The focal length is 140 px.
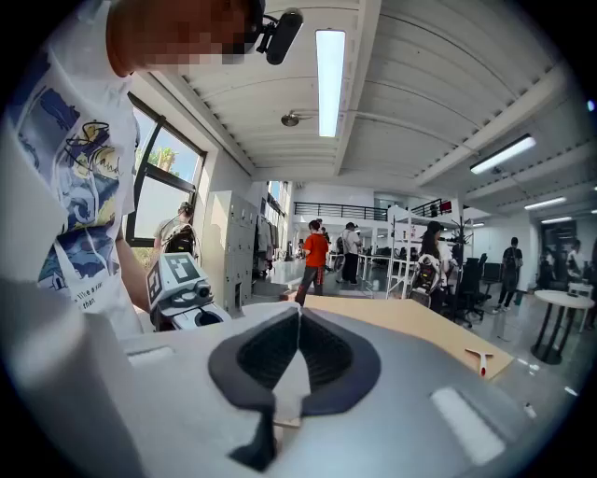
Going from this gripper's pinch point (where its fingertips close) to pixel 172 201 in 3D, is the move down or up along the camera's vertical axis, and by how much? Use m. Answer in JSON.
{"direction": "up", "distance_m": 0.539}

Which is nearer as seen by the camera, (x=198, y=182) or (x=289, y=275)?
(x=198, y=182)

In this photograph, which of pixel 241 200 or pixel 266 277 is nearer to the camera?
pixel 241 200

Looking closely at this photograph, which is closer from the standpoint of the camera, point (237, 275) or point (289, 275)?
point (237, 275)

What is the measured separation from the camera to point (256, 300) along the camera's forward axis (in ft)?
8.10

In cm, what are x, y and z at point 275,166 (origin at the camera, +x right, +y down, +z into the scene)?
(-51.8, -154.7, 284.3)

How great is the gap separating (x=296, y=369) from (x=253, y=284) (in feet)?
8.56

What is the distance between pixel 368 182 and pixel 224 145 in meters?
2.73

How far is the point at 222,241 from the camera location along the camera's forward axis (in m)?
1.67

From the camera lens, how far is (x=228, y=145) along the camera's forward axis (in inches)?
71.72

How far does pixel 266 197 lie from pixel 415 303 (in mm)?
3984

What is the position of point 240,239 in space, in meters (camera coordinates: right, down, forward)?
(-0.884, 0.023, 2.006)

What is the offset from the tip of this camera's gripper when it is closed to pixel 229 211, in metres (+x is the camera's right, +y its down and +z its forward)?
(-0.896, -0.397, 1.597)

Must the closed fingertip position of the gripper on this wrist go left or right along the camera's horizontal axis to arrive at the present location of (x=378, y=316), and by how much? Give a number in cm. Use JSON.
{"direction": "right", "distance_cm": 52.0}

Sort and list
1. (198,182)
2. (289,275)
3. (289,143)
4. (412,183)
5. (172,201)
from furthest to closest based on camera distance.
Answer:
(289,275) → (412,183) → (289,143) → (198,182) → (172,201)

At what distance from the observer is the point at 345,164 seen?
254.7 cm

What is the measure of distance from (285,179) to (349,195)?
3051 millimetres

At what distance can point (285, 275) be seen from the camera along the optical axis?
3565mm

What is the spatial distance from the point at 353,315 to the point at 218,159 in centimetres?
253.2

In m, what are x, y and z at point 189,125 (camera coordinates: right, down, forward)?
(-1.353, -1.387, 1.192)

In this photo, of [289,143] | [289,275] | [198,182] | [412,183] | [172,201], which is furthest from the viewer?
[289,275]

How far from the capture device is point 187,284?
0.17 metres

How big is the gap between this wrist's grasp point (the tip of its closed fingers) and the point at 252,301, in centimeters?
268.2

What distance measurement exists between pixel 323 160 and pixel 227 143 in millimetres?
1714

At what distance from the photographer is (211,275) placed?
1666mm

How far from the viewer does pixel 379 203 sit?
5.22m

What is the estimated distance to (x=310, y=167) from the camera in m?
2.71
